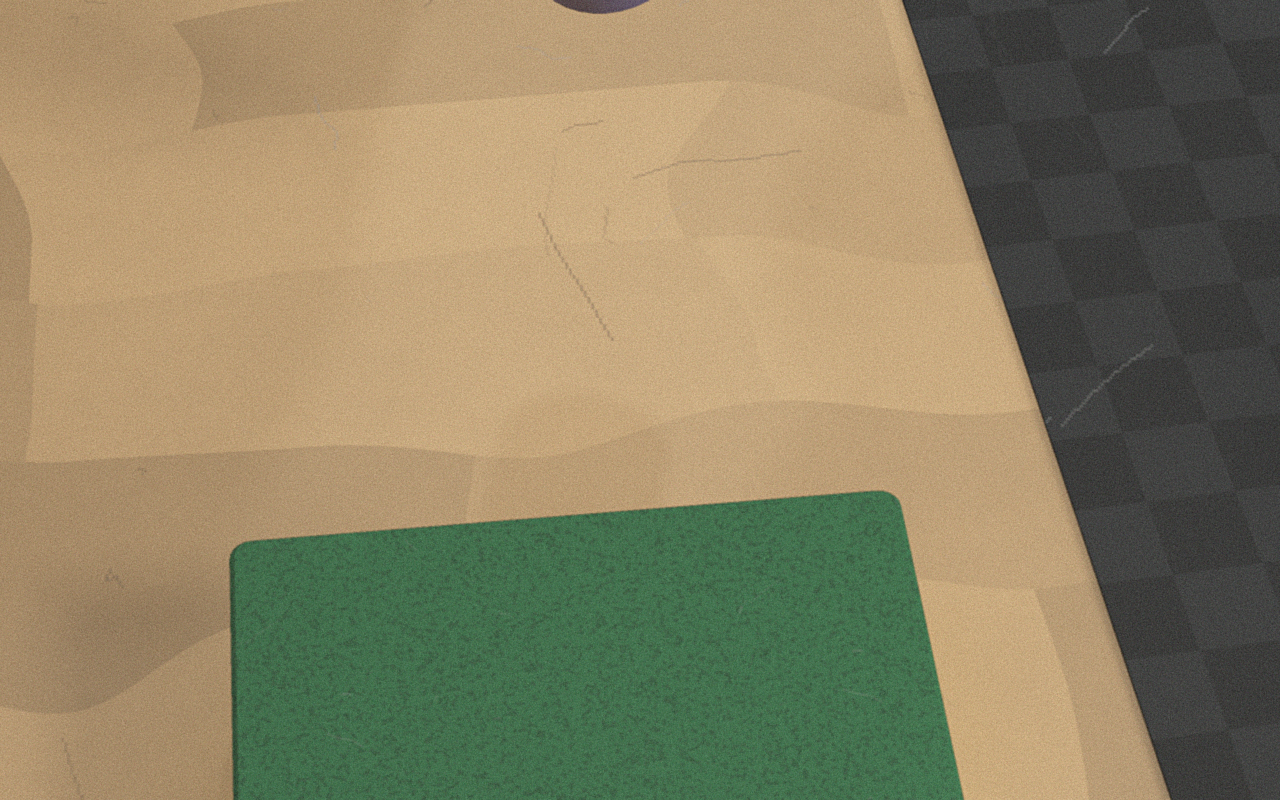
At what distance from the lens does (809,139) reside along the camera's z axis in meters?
0.577

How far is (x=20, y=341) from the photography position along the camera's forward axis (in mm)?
540

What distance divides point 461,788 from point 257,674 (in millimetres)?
40

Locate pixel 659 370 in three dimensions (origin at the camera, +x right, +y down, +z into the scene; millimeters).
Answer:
(4, -6, 536)

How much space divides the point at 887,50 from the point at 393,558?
7.44 inches

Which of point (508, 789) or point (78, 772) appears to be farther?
point (78, 772)

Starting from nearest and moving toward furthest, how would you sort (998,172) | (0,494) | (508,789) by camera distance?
(508,789) < (0,494) < (998,172)

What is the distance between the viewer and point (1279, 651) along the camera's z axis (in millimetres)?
493

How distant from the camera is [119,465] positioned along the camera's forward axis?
0.520 metres

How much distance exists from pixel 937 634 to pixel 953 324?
7.5 cm

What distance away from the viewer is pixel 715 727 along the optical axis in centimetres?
44.4

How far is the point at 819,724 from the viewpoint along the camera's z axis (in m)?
0.445

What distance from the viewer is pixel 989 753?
48.0 centimetres

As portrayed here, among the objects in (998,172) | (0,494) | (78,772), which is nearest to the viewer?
(78,772)

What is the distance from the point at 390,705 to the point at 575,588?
0.123 feet

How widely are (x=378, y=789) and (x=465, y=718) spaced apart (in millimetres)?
19

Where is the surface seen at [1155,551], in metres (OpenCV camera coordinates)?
(0.094, 0.028, 0.507)

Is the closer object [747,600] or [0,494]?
[747,600]

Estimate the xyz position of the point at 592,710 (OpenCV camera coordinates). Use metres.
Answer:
(-0.008, 0.050, 0.446)

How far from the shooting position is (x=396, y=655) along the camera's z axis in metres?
0.453

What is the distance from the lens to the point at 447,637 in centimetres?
45.5

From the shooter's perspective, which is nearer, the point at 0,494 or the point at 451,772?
the point at 451,772
